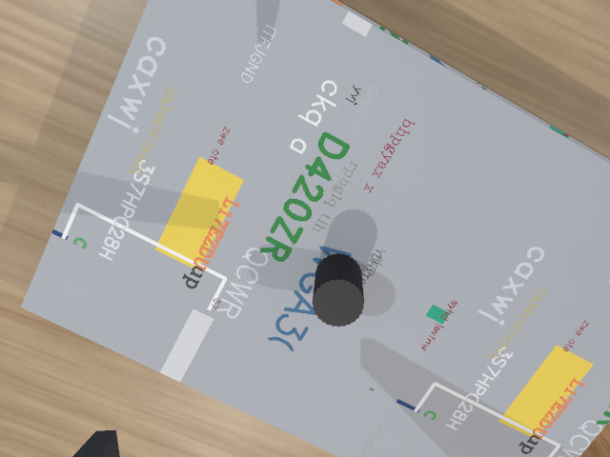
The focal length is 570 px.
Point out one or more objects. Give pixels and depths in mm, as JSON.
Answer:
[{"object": "book", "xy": [393, 180], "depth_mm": 201}, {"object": "cap", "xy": [338, 290], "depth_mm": 188}]

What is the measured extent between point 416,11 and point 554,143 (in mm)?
69

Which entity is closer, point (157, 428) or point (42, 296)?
point (42, 296)

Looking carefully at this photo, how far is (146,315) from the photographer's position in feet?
0.731

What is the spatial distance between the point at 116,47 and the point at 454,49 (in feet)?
0.416

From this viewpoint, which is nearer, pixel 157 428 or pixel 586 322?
pixel 586 322

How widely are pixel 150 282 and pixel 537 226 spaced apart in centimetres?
14.4

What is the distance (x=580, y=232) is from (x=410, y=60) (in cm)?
8.7

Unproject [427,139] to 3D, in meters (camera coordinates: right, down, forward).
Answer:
(0.042, -0.031, 0.196)

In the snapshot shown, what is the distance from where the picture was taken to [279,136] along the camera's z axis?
0.199 metres

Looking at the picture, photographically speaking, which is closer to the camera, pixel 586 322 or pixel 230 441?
pixel 586 322

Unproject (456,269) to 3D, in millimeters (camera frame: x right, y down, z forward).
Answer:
(56, 15, 209)

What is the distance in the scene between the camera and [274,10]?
7.33 inches

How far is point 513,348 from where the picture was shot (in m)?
0.218

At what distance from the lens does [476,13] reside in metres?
0.207

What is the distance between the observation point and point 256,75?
193 mm

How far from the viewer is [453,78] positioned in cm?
18.9

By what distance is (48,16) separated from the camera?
8.56 inches
